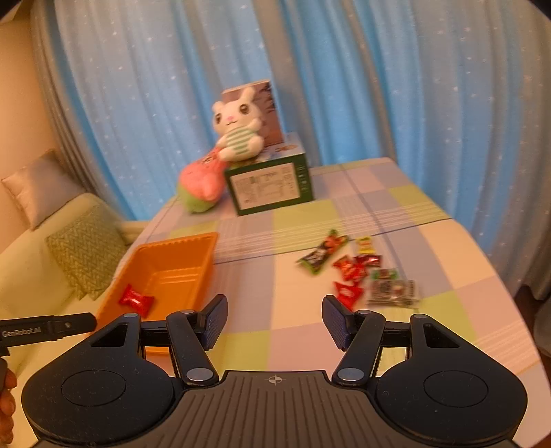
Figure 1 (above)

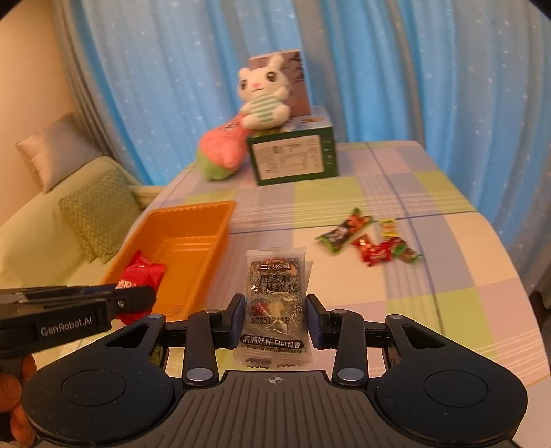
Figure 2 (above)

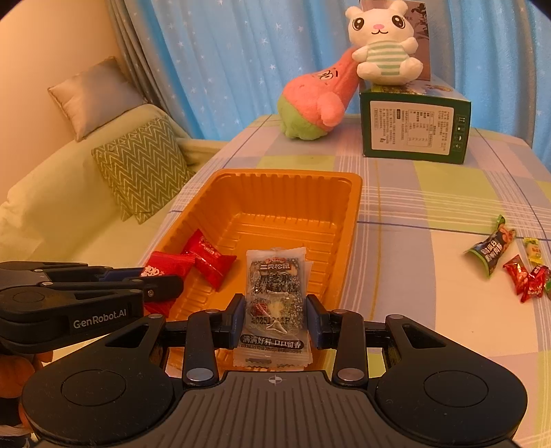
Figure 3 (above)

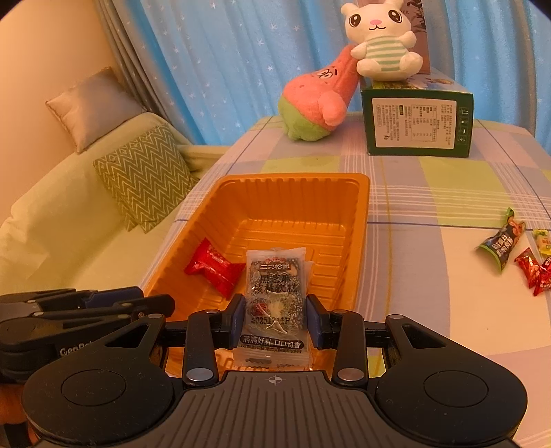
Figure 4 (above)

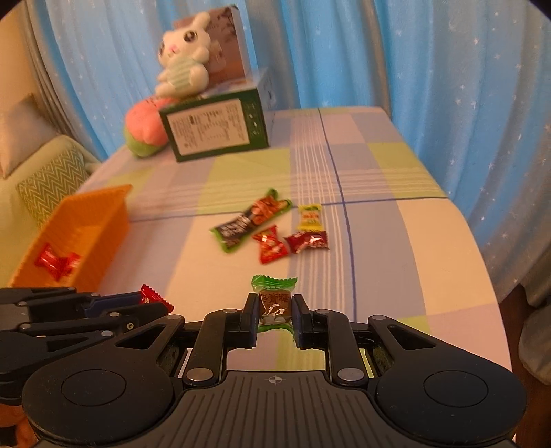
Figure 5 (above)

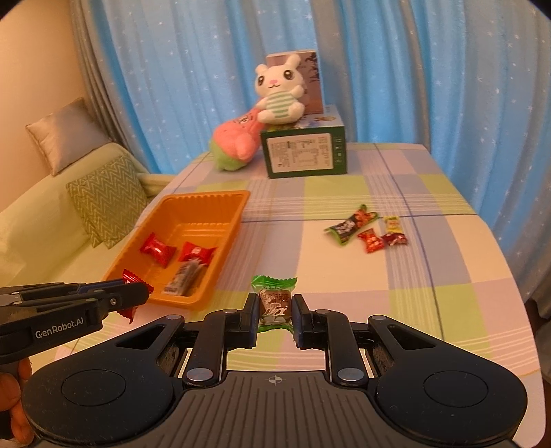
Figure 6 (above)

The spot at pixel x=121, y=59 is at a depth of ninety-five centimetres.
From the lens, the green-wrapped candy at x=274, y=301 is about fourteen centimetres away.
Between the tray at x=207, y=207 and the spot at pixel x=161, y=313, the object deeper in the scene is the tray at x=207, y=207.
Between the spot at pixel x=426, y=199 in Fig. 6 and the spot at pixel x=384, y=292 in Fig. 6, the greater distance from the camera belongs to the spot at pixel x=426, y=199 in Fig. 6.
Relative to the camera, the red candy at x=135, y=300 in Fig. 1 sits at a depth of forty-four centimetres.
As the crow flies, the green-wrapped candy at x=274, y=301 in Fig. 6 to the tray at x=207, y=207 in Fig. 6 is forty-three centimetres.
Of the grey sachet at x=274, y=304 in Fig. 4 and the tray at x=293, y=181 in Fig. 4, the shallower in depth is the grey sachet.
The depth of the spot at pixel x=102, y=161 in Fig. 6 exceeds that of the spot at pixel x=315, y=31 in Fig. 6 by fifty-five centimetres.
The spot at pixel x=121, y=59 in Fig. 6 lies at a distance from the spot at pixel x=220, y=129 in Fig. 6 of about ninety-seven centimetres.
